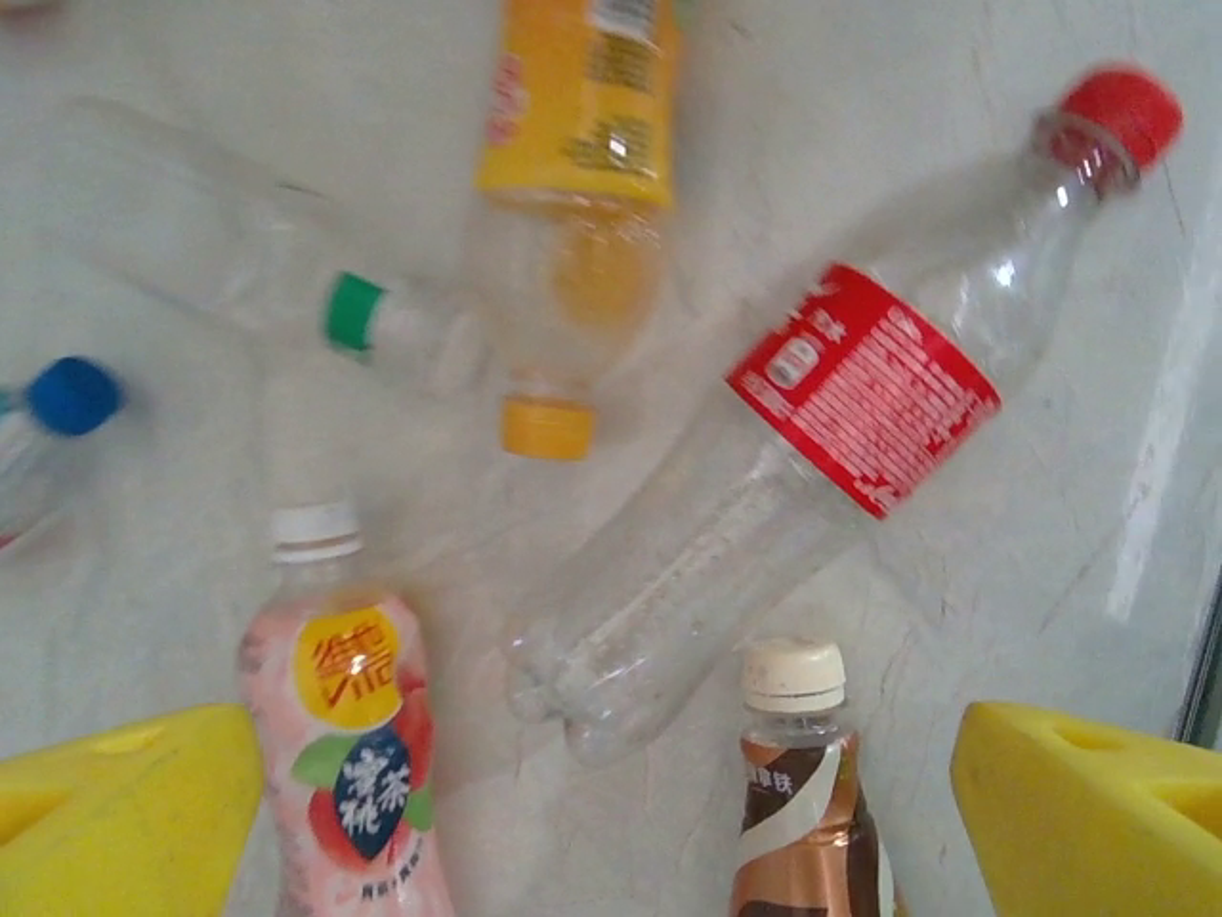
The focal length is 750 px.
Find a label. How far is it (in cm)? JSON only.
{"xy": [867, 390], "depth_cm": 18.9}
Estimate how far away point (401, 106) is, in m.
0.287
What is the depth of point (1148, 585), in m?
0.225
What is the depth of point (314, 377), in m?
0.312
